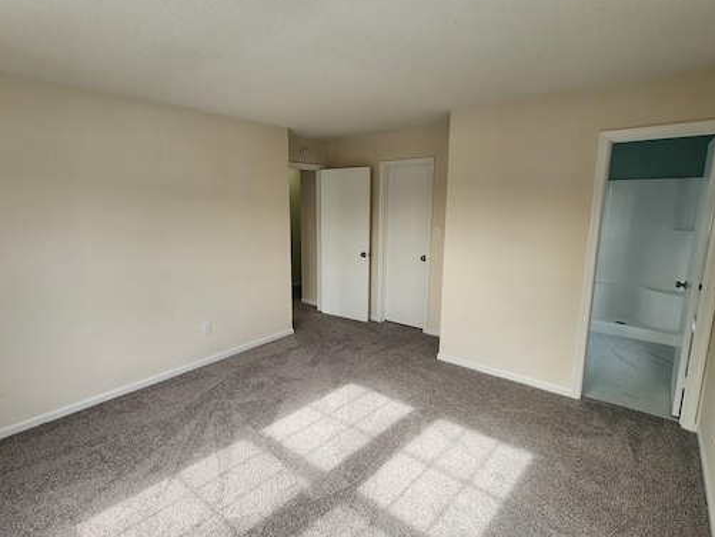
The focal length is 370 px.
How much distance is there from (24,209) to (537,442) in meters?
3.60

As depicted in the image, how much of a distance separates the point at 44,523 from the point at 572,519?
2.53 m

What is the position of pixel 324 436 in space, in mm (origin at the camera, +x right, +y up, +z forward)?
(-229, -1099, 2427)

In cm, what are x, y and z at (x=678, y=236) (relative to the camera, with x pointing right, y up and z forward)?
(354, 36, 440)

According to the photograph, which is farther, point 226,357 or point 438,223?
point 438,223

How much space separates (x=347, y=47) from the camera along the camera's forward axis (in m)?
1.94

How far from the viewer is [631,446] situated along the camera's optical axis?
2.46 meters

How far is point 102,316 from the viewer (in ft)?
8.69

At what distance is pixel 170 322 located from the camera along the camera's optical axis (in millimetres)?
3101

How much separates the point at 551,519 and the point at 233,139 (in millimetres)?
3560

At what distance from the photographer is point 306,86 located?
2.54m

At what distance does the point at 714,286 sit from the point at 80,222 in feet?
13.7

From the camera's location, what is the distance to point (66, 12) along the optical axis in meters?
1.47

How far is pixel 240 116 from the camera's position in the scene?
333 cm

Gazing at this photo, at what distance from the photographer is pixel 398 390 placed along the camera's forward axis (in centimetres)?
305

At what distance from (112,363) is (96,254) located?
33.7 inches

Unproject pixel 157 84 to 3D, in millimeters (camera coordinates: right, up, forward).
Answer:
(-1370, 1248, 2400)

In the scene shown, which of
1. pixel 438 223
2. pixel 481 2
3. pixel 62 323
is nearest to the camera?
pixel 481 2

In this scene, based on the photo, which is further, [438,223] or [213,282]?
[438,223]

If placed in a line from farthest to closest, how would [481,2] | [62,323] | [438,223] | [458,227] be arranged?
1. [438,223]
2. [458,227]
3. [62,323]
4. [481,2]

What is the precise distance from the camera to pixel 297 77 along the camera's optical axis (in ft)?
7.77

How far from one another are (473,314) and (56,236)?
3.33 meters

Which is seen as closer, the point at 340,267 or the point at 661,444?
the point at 661,444
